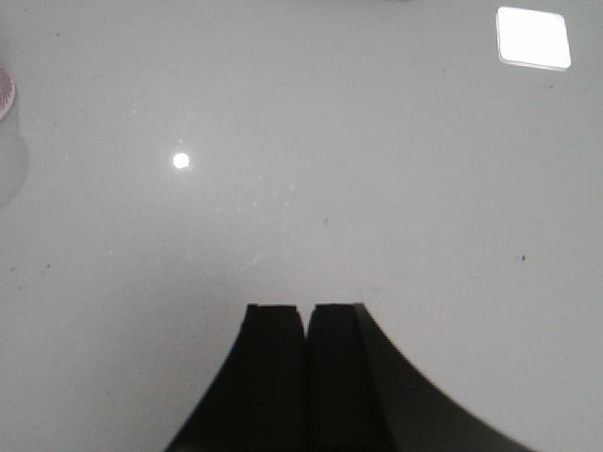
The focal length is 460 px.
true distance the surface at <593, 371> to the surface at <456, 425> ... 31.4 cm
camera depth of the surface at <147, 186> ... 36.0 cm
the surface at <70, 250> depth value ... 33.5 cm
